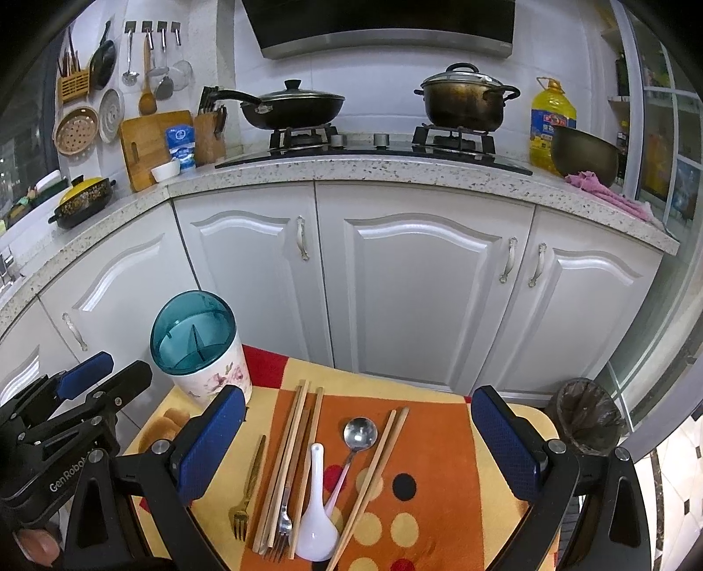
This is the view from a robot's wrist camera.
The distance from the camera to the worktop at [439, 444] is 29.4 centimeters.
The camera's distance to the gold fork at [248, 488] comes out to 25.2 centimeters.
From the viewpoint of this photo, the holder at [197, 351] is 32.8 centimeters away.
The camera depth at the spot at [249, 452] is 29.1 centimeters.
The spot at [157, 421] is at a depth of 31.1 centimeters.
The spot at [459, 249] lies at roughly 51.2 centimeters from the camera.
